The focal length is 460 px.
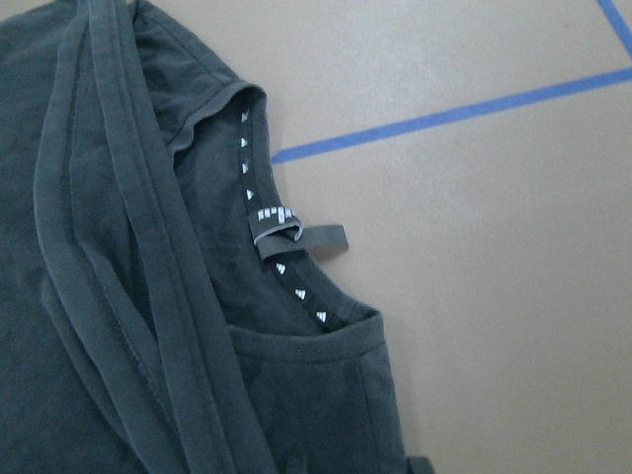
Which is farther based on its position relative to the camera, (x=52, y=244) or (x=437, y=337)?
(x=52, y=244)

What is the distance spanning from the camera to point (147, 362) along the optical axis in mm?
250

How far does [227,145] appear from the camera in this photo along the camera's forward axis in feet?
1.016

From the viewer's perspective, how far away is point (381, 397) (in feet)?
0.788

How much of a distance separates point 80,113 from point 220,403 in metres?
0.229

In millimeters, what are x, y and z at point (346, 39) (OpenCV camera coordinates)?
(22, -150, 349)

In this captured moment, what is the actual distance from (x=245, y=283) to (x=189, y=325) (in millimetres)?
40

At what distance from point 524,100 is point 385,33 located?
0.115 metres

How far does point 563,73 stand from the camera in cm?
31.8

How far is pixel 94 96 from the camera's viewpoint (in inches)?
12.96

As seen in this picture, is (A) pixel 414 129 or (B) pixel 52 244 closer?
(B) pixel 52 244

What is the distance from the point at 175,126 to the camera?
0.319 m

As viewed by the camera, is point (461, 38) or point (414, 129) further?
point (461, 38)

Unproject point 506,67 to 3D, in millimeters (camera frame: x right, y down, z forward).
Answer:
(134, -119, 325)

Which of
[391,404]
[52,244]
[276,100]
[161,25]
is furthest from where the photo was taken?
[161,25]

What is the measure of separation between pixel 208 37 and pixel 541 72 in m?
0.252

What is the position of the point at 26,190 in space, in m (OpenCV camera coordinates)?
(-0.196, -0.031, 0.307)

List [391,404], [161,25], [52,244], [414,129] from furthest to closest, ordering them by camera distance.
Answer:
[161,25]
[414,129]
[52,244]
[391,404]

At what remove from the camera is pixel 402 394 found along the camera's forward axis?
25.0 cm

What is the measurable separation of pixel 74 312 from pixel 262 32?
0.810 feet

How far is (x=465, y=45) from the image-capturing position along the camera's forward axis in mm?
336

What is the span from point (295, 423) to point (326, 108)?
0.209 m

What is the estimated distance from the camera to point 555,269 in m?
0.268
